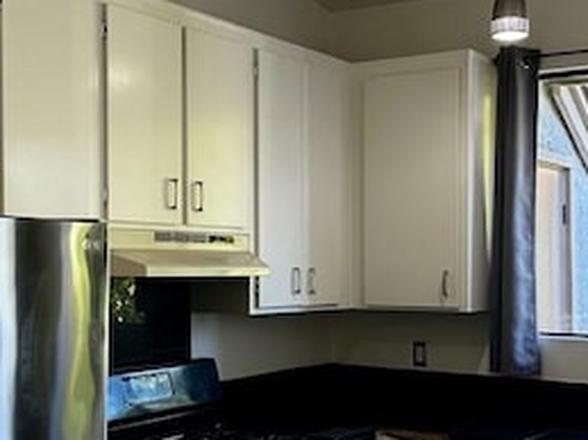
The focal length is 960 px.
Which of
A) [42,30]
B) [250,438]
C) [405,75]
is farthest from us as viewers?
[405,75]

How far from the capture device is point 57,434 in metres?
2.36

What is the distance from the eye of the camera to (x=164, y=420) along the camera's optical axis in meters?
3.40

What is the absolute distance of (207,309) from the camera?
3657mm

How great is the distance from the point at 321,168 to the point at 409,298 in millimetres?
628

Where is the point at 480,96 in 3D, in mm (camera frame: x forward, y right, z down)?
(3784, 742, -490)

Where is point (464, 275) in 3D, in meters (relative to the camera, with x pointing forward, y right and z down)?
(3.71, 0.67, 0.22)

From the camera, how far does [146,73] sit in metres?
3.11

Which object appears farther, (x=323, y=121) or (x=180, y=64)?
(x=323, y=121)

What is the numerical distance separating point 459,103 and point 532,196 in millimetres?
466

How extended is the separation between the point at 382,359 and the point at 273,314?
0.70 meters

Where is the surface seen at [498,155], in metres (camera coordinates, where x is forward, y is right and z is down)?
(3.75, 0.81, -0.26)

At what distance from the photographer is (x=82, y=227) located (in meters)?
2.47

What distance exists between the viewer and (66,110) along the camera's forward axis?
9.33 ft

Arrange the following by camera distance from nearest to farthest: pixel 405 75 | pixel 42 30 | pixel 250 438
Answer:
1. pixel 42 30
2. pixel 250 438
3. pixel 405 75

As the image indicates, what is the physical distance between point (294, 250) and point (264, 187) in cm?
29

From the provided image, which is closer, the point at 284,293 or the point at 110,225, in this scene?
the point at 110,225

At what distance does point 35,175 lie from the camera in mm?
2741

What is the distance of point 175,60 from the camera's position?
321 centimetres

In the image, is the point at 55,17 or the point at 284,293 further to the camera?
the point at 284,293

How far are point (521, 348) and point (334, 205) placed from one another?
0.94m

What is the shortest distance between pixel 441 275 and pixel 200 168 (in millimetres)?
1077

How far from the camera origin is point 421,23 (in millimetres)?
4154
